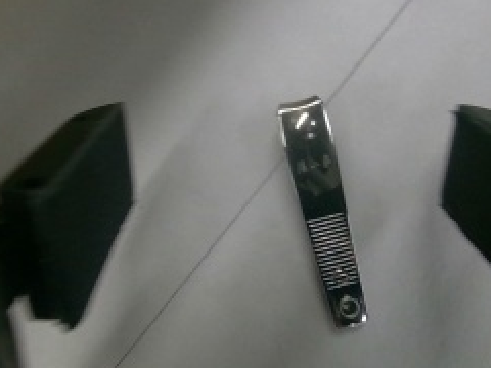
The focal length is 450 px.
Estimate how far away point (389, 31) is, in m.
0.123
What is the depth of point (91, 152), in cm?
8.2
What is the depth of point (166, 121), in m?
0.120
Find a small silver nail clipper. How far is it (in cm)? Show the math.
Location: (305, 131)
Edges: (298, 103), (354, 325)
Apparent span = sqrt((354 - 298)^2 + (325 - 103)^2) = 229 px
Real span ≈ 5.7 cm
Depth = focal length * real span / apparent span = 450 * 5.7 / 229 = 11.2 cm
